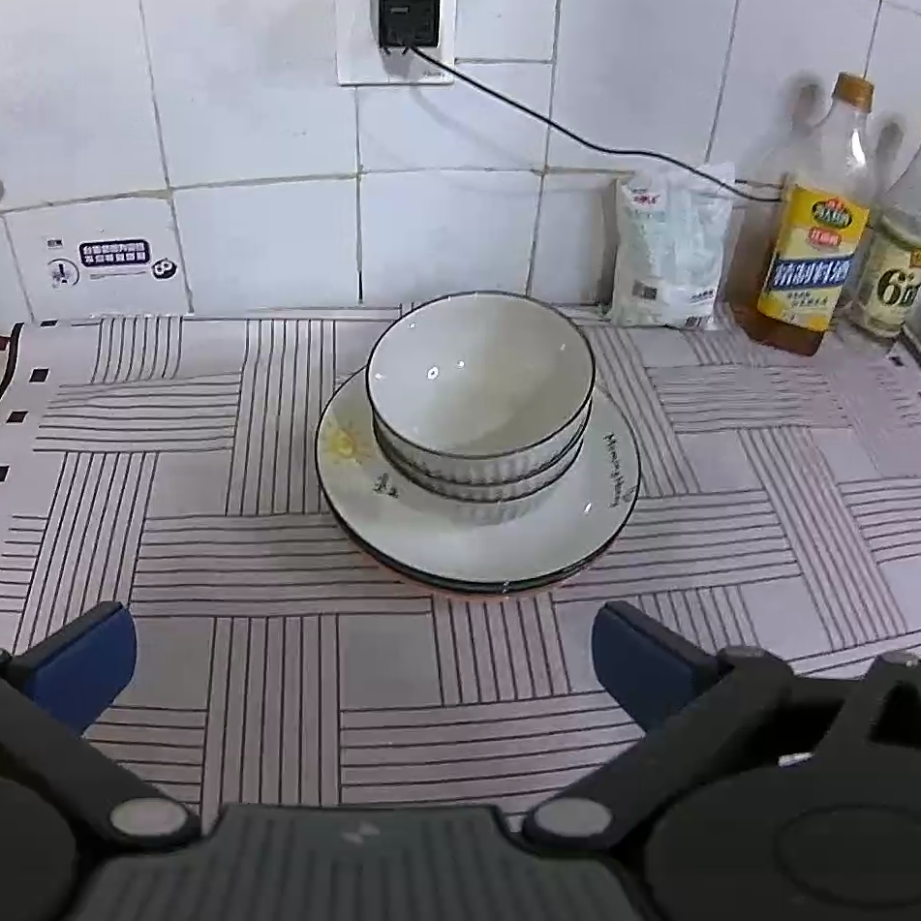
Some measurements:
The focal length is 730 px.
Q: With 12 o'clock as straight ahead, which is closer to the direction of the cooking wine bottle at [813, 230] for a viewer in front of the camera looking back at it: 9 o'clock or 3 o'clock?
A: 9 o'clock.
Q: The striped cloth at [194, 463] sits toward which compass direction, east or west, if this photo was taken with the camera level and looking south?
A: East.
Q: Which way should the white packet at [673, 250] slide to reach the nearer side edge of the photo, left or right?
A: Right.
